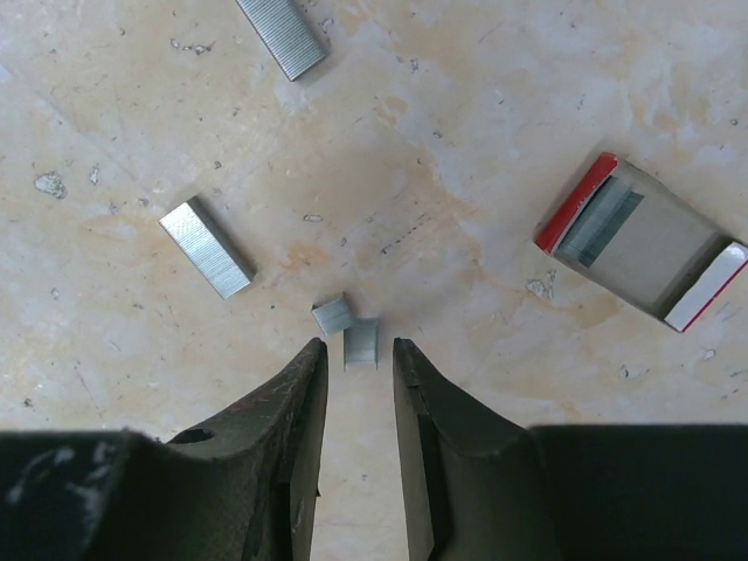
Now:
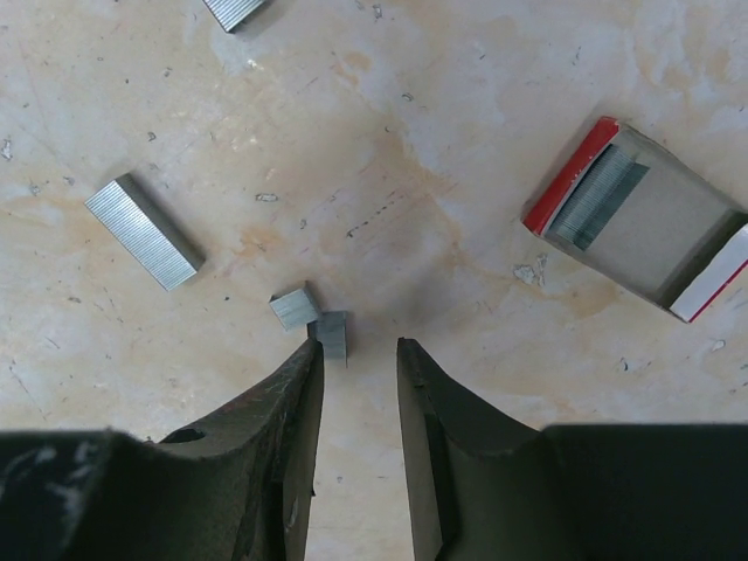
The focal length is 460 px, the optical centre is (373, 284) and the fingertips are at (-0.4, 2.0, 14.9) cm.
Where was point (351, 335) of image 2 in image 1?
[381, 340]
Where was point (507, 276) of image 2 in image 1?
[521, 289]
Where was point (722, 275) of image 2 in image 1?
[710, 290]
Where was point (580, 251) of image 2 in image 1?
[585, 268]
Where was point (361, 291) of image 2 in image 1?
[392, 301]
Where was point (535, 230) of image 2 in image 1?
[546, 249]
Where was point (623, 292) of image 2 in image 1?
[623, 305]
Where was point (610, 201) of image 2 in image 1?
[610, 225]
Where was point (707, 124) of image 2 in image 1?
[692, 160]
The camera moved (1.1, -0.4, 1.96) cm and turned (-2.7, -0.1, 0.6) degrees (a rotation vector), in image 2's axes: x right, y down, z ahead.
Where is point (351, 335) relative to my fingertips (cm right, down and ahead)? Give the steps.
Match in image 1: (381, 340)
Lens distortion: small
Corrected for the turn = (381, 340) rotated by (2.7, 0.1, -0.6) degrees = (382, 318)
Shift in x = 382 - 351 = 31 px
Pixels from centre = 382 - 373 = 9 px
Depth = (focal length × move right - pixels from centre × move ahead) / shift = (460 × 1.1 - 9 × 1.96) / 31 = (506 - 17.64) / 31 = 488.36 / 31 = 15.8 cm
Right of the camera = (x - centre x) × depth / focal length = (351 - 373) × 15.8 / 460 = -0.8 cm
Down from the camera = (y - centre y) × depth / focal length = (335 - 284) × 15.8 / 460 = 1.8 cm
Offset = (right, down, depth) - fingertips = (-0.8, 1.8, 15.8) - (-0.4, 2.0, 14.9) = (-0.4, -0.2, 0.9) cm
If I closed now, would that point be between the fingertips? maybe
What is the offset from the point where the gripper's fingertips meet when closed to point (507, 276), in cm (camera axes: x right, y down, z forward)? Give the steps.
Match in image 1: (521, 289)
Lens distortion: small
Corrected for the turn = (521, 289) rotated by (2.7, 0.1, -0.6) degrees = (522, 266)
Shift in x = 522 - 507 = 15 px
Pixels from centre = 522 - 373 = 149 px
Depth = (focal length × move right - pixels from centre × move ahead) / shift = (460 × 1.1 - 149 × 1.96) / 15 = (506 - 292.04) / 15 = 213.96 / 15 = 14.3 cm
Right of the camera = (x - centre x) × depth / focal length = (507 - 373) × 14.3 / 460 = 4.2 cm
Down from the camera = (y - centre y) × depth / focal length = (276 - 284) × 14.3 / 460 = -0.2 cm
Offset = (right, down, depth) - fingertips = (4.2, -0.2, 14.3) - (-0.4, 2.0, 14.9) = (4.6, -2.2, -0.6) cm
If I closed now, would that point be between the fingertips? no
